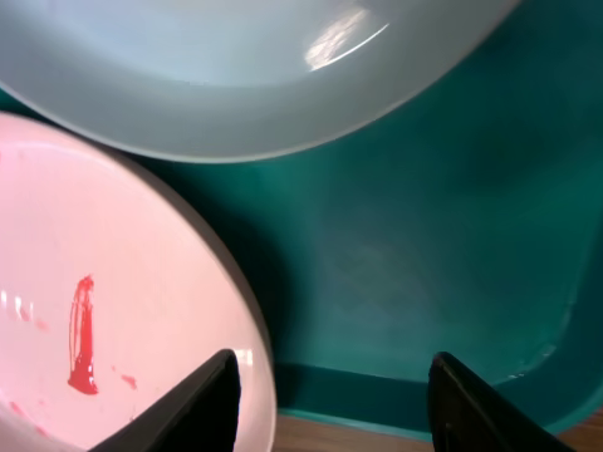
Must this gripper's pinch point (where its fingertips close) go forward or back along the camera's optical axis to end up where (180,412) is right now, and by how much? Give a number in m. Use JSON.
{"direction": "back", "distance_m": 0.029}

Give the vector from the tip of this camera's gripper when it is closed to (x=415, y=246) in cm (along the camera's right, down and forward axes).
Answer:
(3.1, -2.8, 3.9)

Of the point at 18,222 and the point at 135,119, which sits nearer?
the point at 135,119

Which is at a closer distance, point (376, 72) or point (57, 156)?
point (376, 72)

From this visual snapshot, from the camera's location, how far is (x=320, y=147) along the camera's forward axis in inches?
4.99

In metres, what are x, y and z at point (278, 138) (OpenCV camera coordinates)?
(-0.006, -0.024, 0.113)

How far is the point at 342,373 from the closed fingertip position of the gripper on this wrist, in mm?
78

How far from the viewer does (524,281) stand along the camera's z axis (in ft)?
0.424

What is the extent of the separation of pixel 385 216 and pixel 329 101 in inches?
1.64

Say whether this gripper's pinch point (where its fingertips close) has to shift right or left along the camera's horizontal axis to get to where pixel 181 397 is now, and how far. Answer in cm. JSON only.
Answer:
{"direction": "left", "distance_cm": 2.7}

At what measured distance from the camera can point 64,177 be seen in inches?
5.77

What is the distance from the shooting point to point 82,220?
0.502ft

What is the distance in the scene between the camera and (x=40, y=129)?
137 mm

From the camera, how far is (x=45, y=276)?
0.170 meters

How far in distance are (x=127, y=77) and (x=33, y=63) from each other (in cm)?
2.7

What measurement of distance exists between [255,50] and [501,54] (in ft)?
0.220

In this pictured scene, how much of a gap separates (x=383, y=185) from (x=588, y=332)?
8.6 centimetres

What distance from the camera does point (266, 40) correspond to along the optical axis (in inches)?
4.53

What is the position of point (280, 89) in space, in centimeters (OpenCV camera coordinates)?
(-0.6, -3.9, 11.8)

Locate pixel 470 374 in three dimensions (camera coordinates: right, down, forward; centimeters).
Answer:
(3.3, 2.9, 7.7)

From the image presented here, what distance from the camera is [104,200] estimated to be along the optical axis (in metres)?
0.145

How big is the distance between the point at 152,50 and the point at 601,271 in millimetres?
154

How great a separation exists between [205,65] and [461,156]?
0.080 m

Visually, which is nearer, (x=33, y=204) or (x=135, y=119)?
(x=135, y=119)

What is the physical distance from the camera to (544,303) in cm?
13.1
